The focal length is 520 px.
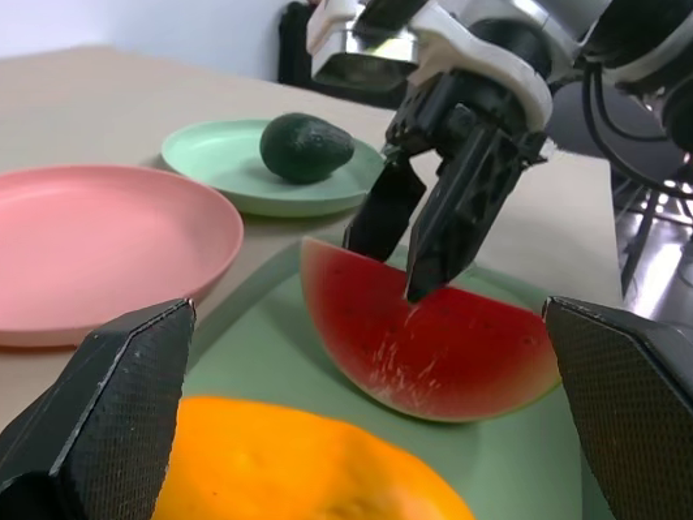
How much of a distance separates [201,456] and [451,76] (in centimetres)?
17.2

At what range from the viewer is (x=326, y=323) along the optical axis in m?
0.227

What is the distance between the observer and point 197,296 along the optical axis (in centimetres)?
26.1

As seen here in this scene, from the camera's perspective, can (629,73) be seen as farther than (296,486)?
Yes

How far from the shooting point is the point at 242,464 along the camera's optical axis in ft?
0.441

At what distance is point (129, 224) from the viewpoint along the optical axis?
33.5cm

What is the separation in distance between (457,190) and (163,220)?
22.2 centimetres

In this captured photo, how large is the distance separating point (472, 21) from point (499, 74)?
0.120 ft

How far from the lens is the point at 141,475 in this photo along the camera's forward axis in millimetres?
71

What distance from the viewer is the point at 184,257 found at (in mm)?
309

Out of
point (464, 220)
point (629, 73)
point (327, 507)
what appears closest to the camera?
point (327, 507)

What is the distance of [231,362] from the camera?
0.238m

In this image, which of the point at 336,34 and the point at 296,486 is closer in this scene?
the point at 296,486

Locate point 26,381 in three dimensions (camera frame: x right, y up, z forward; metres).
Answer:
(-0.140, -0.053, 0.215)

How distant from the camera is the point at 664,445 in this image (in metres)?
0.066

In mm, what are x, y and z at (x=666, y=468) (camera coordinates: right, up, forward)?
(41, -27, 66)

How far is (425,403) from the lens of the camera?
0.709ft

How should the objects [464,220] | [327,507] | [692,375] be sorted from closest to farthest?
[692,375]
[327,507]
[464,220]

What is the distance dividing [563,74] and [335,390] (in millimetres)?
180

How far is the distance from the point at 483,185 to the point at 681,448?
0.148 m

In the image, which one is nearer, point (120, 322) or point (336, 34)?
point (120, 322)

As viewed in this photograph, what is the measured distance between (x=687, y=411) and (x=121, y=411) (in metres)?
0.071

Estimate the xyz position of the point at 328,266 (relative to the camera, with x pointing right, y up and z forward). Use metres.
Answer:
(-0.008, -0.003, 0.220)
